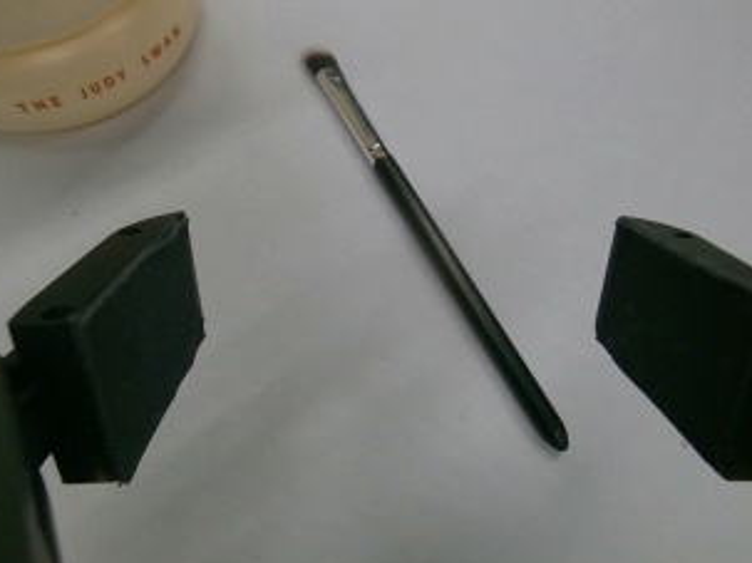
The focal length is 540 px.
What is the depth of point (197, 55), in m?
0.19
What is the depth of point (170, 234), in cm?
9.3
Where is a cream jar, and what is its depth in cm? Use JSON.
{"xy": [31, 65], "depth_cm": 14.4}
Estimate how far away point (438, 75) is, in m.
0.20
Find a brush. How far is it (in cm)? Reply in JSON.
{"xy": [321, 60], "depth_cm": 19.3}
